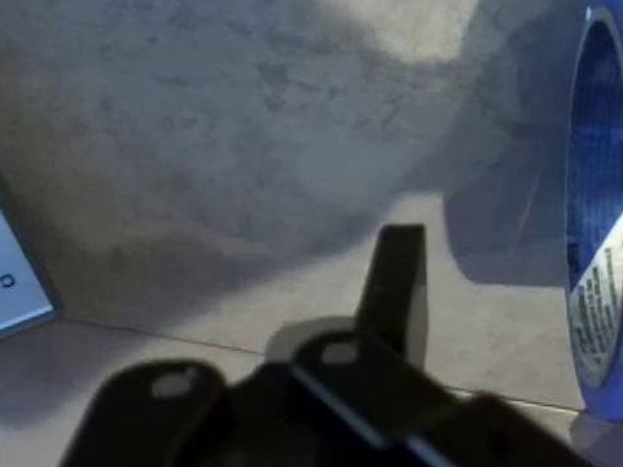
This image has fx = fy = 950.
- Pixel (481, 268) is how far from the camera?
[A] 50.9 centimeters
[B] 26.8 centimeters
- B
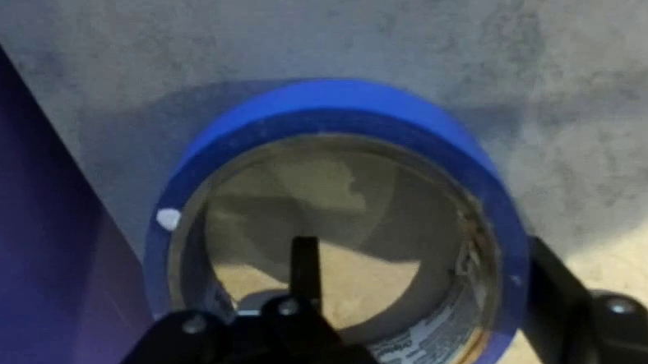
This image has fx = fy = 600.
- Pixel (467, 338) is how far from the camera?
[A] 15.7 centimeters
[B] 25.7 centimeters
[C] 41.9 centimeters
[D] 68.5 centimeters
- A
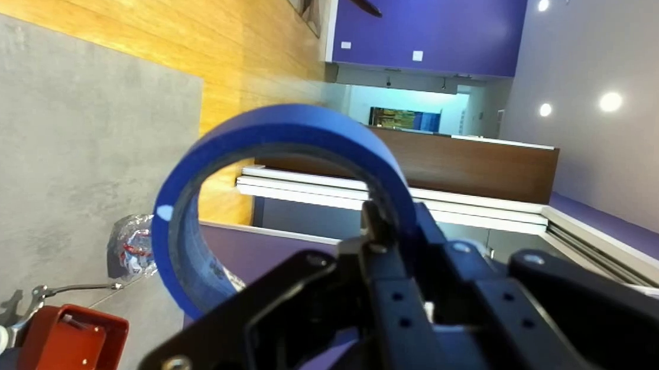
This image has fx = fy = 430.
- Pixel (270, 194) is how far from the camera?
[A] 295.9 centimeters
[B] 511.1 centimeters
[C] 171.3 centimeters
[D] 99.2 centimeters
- A
